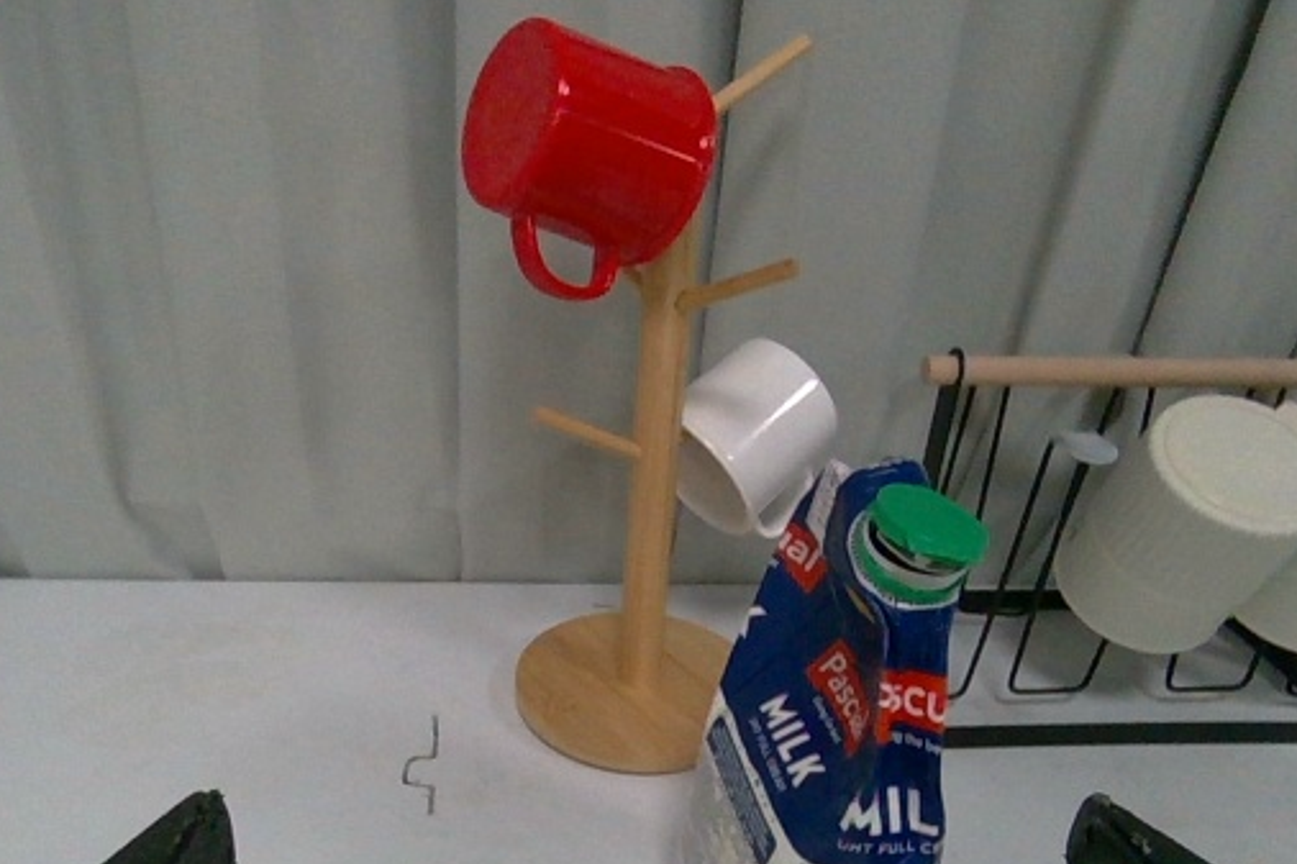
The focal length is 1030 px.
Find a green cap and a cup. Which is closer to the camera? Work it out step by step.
Green cap: pixel (924, 521), depth ~ 26.7 cm
Cup: pixel (757, 419), depth ~ 46.5 cm
Compare the depths: 26.7 < 46.5
Closer to the camera: green cap
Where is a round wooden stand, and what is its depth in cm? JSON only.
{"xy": [598, 719], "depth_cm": 50.8}
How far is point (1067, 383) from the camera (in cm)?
48.2
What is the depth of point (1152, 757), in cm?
51.2
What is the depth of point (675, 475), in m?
0.464
